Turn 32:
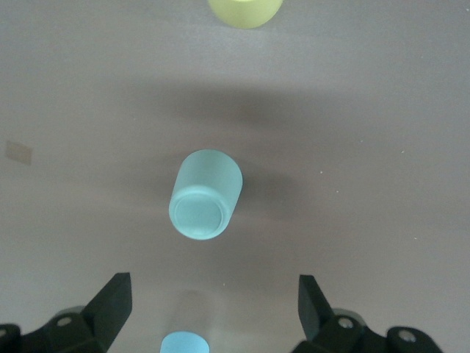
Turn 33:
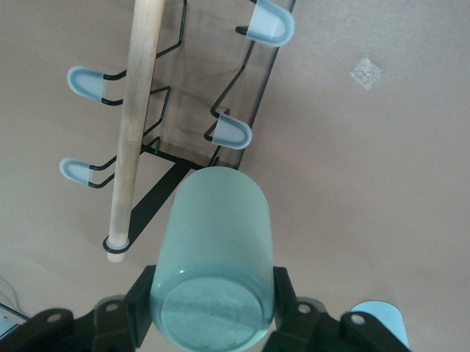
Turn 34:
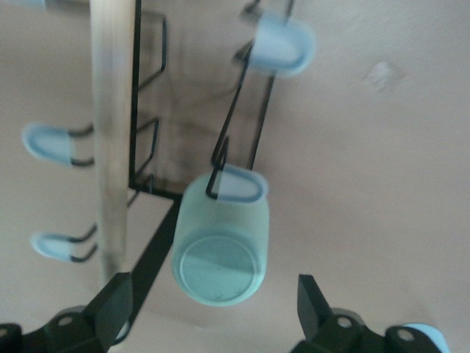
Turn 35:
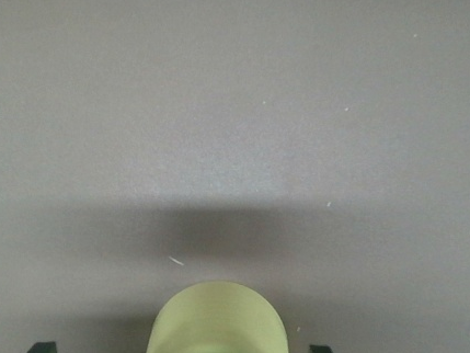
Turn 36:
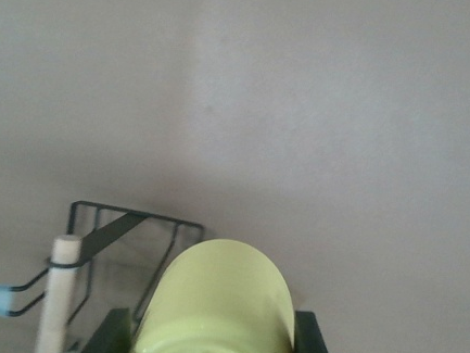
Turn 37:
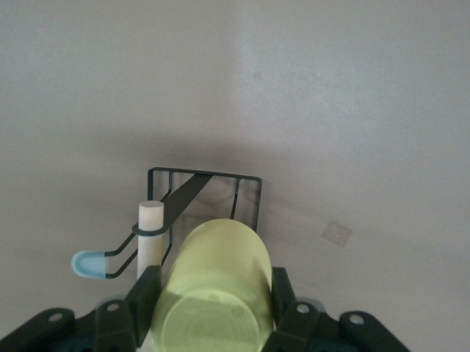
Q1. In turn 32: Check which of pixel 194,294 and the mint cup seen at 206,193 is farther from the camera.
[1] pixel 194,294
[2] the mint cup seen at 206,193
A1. 1

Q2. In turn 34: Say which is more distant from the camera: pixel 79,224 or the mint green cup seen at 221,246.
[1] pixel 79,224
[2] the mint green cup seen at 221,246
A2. 1

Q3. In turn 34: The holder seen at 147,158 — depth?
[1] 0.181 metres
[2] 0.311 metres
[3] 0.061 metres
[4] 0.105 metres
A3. 2

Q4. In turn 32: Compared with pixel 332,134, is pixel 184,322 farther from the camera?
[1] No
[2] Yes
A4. 2

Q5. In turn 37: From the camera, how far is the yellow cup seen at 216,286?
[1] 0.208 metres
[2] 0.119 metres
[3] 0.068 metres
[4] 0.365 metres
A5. 2

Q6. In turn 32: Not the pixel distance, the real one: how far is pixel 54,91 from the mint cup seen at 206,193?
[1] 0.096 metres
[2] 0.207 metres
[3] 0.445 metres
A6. 2

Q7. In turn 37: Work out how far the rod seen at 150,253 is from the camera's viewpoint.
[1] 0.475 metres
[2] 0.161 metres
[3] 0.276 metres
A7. 2

